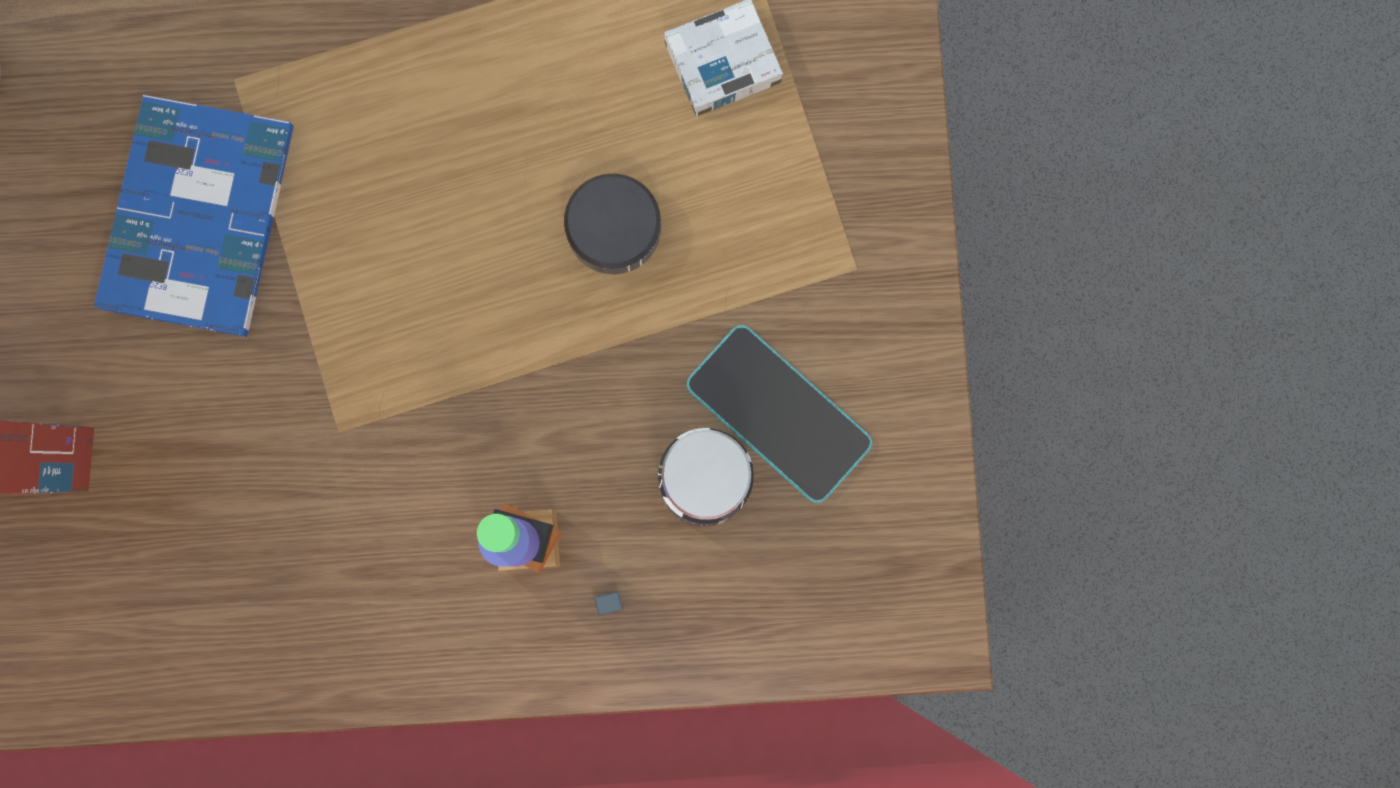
Prompt: Let me know the depth of the jar located at x=705, y=477.
Response: 1.24 m

Prompt: Estimate the distance between the camera and the block located at x=608, y=603.
Response: 1.33 m

Prompt: Where along the depth axis is pixel x=778, y=429, counting from the camera?
Response: 1.36 m

Prompt: How far off is the book located at x=194, y=216 from pixel x=774, y=406?
Response: 0.54 m

Prompt: Depth to the phone located at x=779, y=414, please.
Response: 1.36 m

Prompt: How far into the scene is the book located at x=194, y=216, counting from the camera?
Response: 1.37 m

Prompt: How far is pixel x=220, y=153 from where the picture was taken?
Response: 1.37 m

Prompt: please estimate depth for pixel x=474, y=157
Response: 1.39 m

